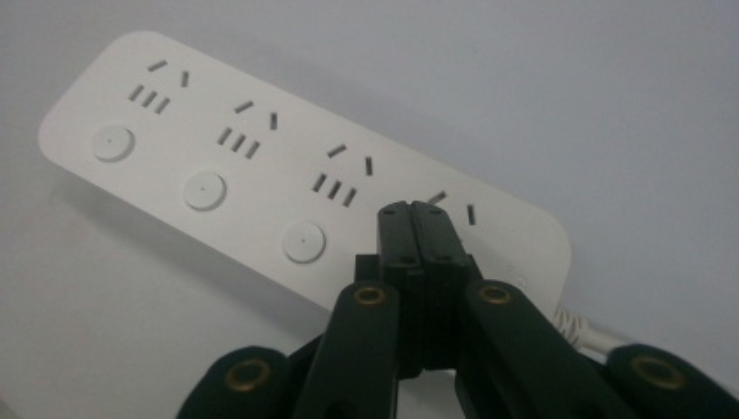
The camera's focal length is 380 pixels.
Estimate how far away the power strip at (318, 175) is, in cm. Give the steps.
Physical size ≈ 6.7 cm
Endpoints: (270, 279), (345, 119)
Apparent size = √((345 − 270)² + (279 − 119)²) = 177 px
Distance = focal length × physical size / apparent size = 380 × 6.7 / 177 = 14.4 cm
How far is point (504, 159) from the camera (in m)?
0.182
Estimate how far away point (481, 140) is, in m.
0.185
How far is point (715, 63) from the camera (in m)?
0.204
